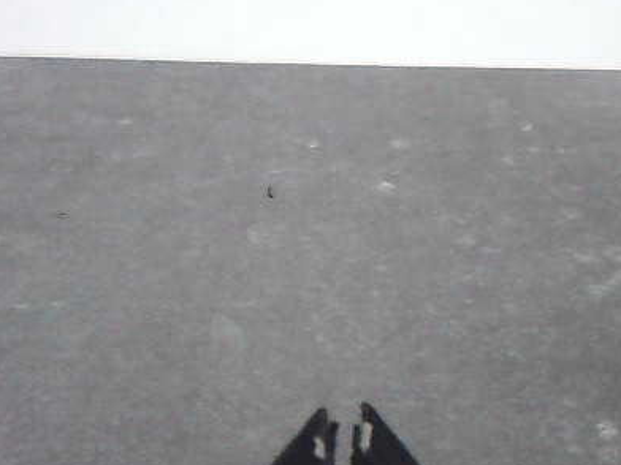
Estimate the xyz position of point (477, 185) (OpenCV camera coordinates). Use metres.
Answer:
(0.113, -0.032, 0.484)

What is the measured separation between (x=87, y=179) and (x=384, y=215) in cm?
19.6

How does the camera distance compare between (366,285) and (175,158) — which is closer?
(366,285)

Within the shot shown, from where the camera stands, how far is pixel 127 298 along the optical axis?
1.199ft

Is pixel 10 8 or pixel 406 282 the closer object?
pixel 406 282

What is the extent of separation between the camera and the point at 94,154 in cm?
52.0

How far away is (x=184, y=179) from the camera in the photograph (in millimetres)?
487

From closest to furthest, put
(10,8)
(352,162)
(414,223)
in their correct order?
1. (414,223)
2. (352,162)
3. (10,8)

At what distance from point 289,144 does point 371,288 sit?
0.650 ft

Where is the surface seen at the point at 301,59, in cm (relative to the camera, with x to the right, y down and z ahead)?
(-0.8, -16.8, 70.6)

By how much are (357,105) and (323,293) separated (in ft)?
0.96

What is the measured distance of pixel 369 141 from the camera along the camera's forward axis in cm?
55.2

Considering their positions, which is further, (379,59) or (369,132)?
(379,59)

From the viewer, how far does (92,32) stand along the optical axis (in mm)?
699

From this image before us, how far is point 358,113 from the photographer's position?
61.0 cm

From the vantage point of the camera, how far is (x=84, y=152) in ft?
1.72

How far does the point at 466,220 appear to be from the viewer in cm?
44.3

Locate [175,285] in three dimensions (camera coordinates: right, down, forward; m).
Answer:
(-0.070, 0.028, 0.376)

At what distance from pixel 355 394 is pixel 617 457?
0.11 m

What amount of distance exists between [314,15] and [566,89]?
247 mm

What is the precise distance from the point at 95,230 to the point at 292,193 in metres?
0.12

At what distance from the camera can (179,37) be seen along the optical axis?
0.70 metres

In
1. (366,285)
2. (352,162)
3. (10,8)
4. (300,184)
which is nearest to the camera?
(366,285)
